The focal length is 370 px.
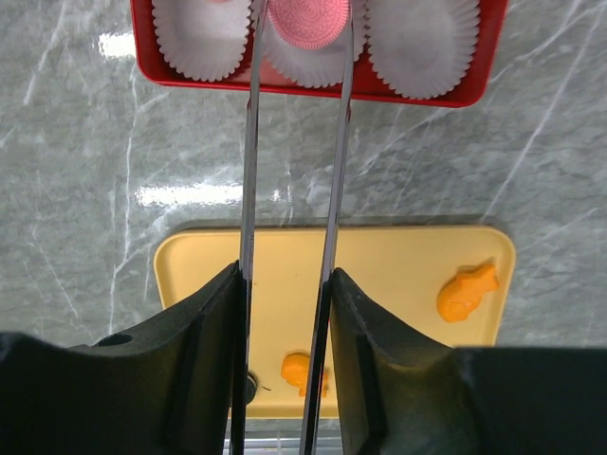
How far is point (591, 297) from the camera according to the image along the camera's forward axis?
1.124 ft

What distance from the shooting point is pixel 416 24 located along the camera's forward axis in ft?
0.800

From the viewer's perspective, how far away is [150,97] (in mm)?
272

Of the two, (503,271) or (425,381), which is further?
(503,271)

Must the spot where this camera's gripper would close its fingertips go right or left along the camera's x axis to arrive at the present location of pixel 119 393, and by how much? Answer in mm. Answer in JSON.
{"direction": "left", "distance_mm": 20}

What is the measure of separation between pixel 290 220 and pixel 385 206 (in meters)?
0.079

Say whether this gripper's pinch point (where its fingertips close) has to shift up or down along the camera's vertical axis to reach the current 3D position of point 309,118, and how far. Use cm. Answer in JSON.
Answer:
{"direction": "up", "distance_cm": 10.1}

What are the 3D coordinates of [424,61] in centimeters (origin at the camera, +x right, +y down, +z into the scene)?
(8.3, -11.5, 25.1)

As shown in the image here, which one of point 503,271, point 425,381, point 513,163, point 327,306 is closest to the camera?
point 425,381

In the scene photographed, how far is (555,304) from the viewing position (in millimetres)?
346

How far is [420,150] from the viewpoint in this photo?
287 mm

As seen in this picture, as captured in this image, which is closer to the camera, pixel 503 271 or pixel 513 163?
pixel 513 163

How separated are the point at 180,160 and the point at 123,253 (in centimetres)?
10.4

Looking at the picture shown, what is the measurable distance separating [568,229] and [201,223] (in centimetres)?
31.3

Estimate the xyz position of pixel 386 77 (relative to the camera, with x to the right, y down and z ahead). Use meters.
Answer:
(0.054, -0.099, 0.238)

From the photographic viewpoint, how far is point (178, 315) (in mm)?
92

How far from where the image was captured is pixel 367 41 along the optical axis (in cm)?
23.4

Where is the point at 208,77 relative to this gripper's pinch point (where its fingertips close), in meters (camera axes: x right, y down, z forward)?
(-0.056, -0.118, 0.093)

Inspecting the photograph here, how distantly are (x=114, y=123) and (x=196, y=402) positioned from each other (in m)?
0.261

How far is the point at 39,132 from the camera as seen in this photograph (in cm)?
28.3

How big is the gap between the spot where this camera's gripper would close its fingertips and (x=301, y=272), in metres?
0.182

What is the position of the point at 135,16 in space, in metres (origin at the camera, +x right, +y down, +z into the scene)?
(-0.089, -0.114, 0.195)

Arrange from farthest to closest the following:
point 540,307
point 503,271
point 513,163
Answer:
point 540,307 > point 503,271 > point 513,163

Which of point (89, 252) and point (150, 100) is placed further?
point (89, 252)

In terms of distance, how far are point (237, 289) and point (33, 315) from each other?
1.103 feet

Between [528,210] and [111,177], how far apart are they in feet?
1.129

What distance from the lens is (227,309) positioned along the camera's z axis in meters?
0.110
